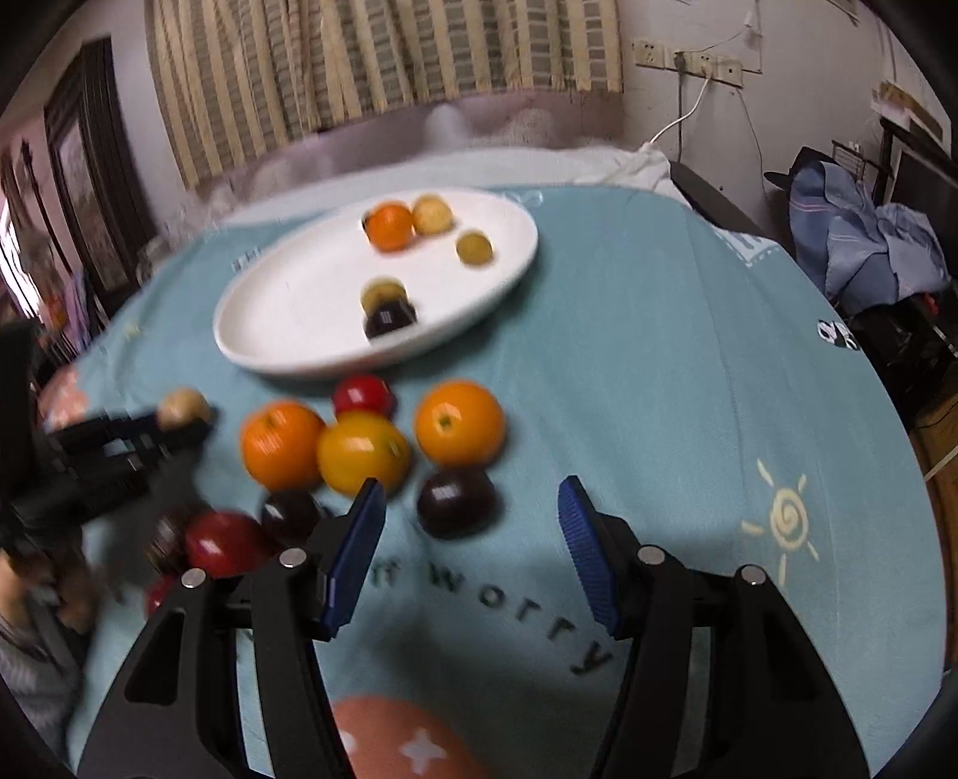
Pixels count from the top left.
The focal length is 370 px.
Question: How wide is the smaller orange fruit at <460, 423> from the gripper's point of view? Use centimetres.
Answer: ~3.6 centimetres

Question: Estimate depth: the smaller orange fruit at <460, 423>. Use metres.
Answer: ~0.140 metres

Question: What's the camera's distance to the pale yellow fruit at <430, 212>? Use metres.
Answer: ~0.296 metres

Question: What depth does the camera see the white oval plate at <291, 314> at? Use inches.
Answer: ~10.4 inches

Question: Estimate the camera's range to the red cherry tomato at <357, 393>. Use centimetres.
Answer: ~17.1 centimetres

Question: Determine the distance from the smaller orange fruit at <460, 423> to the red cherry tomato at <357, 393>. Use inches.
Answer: ~2.4 inches

